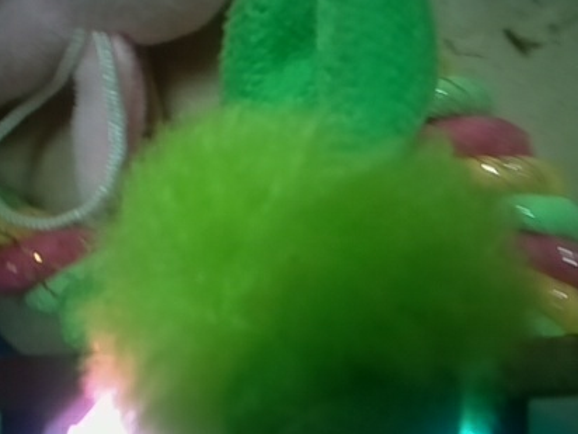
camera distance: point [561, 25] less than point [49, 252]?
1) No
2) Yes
1)
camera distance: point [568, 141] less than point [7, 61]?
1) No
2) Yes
1)
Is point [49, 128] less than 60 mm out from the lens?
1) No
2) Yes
1)
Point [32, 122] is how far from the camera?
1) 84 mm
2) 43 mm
1)
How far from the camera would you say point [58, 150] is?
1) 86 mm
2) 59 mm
1)
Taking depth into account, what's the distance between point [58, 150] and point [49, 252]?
21 mm.
